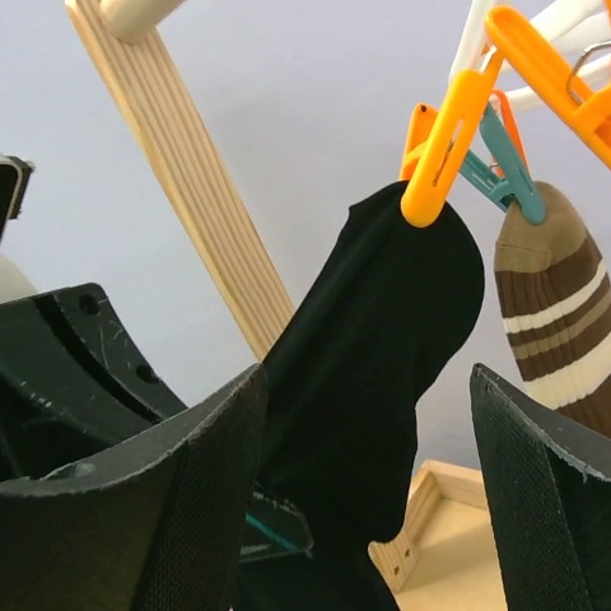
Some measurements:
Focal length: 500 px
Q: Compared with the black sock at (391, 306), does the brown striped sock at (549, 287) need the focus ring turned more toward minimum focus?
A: no
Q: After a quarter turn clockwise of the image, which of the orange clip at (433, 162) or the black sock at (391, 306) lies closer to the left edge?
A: the black sock
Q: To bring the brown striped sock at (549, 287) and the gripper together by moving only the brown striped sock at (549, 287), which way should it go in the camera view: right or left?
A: left
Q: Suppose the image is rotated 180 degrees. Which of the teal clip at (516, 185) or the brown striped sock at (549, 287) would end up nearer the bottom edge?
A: the teal clip
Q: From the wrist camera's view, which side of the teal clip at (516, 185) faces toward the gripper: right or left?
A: left
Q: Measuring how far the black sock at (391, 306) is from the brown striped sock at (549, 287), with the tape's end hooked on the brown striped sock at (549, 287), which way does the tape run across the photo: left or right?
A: left
